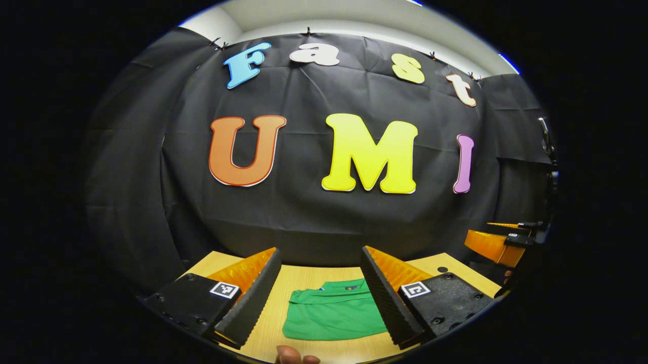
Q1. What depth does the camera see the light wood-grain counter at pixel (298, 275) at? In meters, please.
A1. The camera is 0.480 m from the light wood-grain counter at pixel (298, 275).

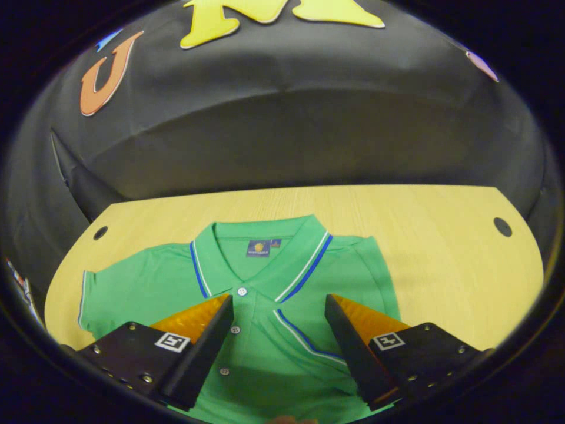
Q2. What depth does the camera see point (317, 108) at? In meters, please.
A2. The camera is 0.238 m from point (317, 108).

